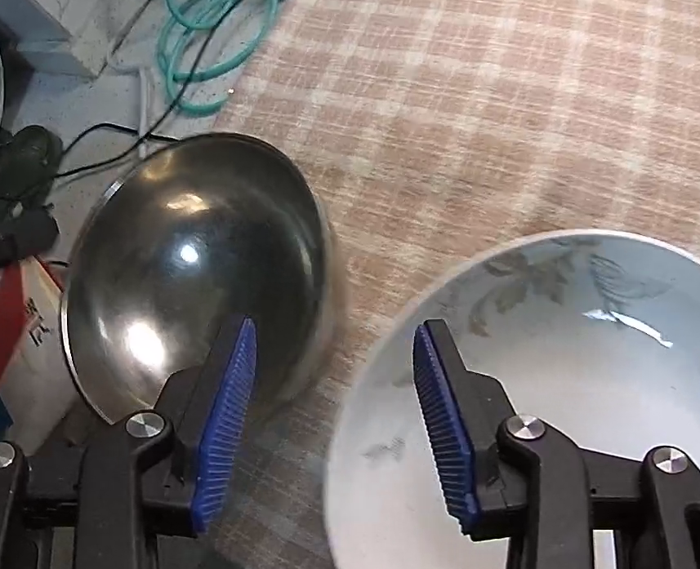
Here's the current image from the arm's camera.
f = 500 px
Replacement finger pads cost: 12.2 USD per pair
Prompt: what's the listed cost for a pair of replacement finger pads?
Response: 12.2 USD per pair

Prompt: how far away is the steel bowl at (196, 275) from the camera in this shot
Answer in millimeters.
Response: Around 234 mm.

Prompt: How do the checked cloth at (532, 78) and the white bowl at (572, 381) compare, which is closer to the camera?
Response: Going with the white bowl.

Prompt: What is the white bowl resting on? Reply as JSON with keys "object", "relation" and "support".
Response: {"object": "white bowl", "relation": "on", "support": "checked cloth"}

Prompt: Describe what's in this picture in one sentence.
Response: A black gripper with blue ribbed finger pads is open over a checked cloth, with a shiny metal bowl on the left and a white bowl with a leaf pattern on the right.

